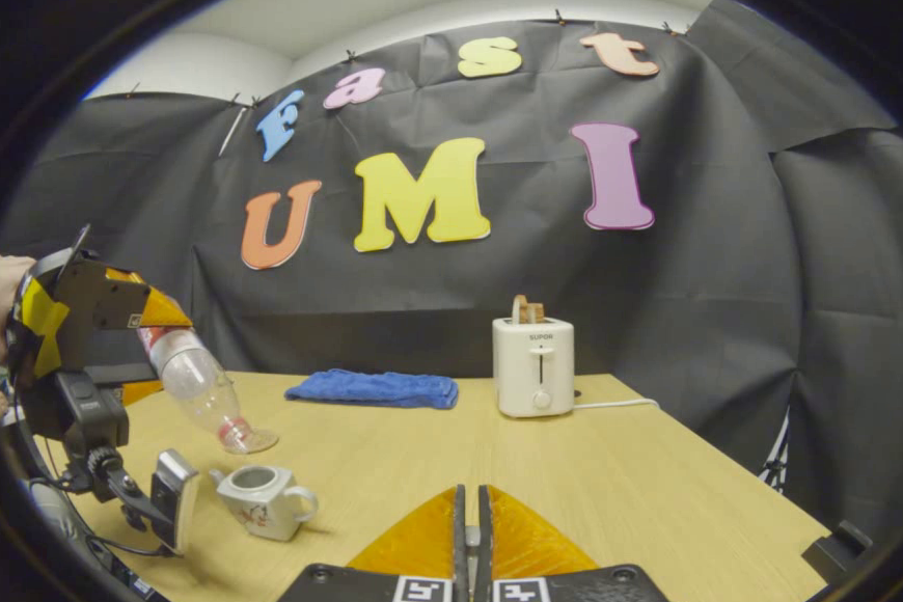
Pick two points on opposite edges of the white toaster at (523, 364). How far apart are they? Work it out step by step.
Physical size ≈ 12.9 cm
Edge pixels: (494, 365), (573, 364)
Size in the image = sqrt((573 - 494)^2 + (365 - 364)^2) = 79 px
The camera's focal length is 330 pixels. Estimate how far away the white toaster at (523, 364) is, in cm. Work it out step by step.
Distance = focal length * physical size / size in the image = 330 * 12.9 / 79 = 53.9 cm
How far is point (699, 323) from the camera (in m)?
0.614
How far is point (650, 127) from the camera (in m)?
0.548
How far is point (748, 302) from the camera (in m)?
0.545
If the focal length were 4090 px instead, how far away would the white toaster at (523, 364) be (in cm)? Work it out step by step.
Distance = focal length * physical size / size in the image = 4090 * 12.9 / 79 = 667.9 cm
